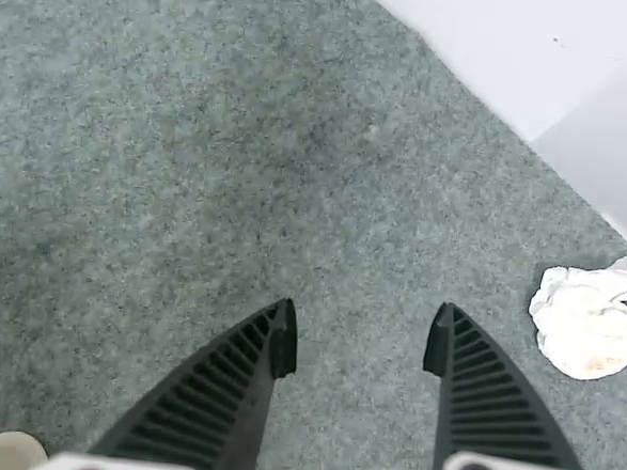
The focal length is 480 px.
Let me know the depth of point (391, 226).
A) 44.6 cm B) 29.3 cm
B
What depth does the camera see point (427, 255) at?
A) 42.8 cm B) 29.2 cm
B
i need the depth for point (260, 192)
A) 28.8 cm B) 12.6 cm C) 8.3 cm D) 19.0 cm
A
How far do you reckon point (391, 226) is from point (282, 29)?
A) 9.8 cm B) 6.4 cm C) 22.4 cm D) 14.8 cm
D
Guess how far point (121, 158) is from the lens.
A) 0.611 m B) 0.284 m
B
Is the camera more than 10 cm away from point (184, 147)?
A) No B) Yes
B
